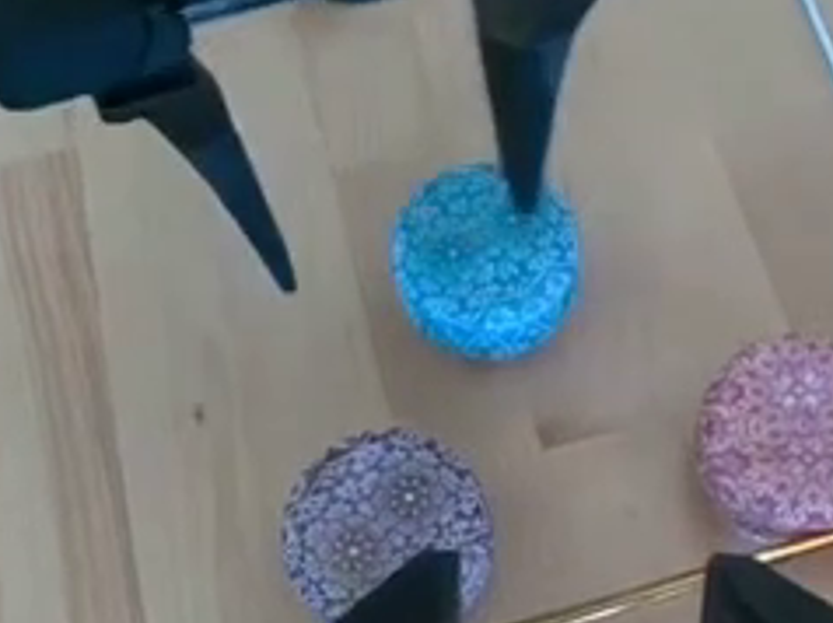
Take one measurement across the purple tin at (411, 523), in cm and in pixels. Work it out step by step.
Physical size: about 6.3 cm
Endpoints: (280, 527), (490, 521)
Apparent size = sqrt((490 - 280)^2 + (527 - 521)^2) = 210 px
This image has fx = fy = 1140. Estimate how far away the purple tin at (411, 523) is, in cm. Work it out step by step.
Depth = focal length * physical size / apparent size = 1140 * 6.3 / 210 = 34.2 cm
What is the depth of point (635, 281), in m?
0.405
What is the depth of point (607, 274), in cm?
40.7
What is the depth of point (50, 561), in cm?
38.0
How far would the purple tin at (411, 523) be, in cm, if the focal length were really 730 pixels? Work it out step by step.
Depth = focal length * physical size / apparent size = 730 * 6.3 / 210 = 21.9 cm
